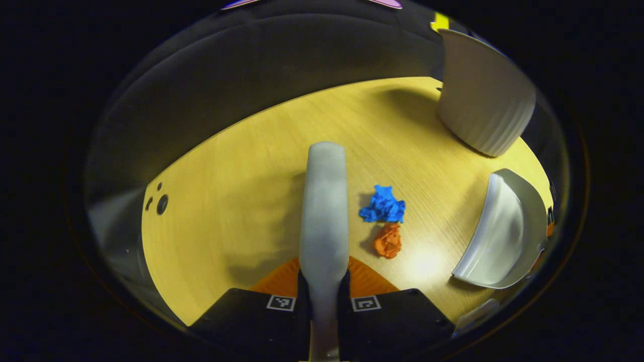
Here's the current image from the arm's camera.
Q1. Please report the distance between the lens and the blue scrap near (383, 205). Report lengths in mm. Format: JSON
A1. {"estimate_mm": 169}

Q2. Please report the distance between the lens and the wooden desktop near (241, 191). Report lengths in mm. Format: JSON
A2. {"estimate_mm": 219}

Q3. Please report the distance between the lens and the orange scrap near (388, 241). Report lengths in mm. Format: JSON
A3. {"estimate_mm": 148}

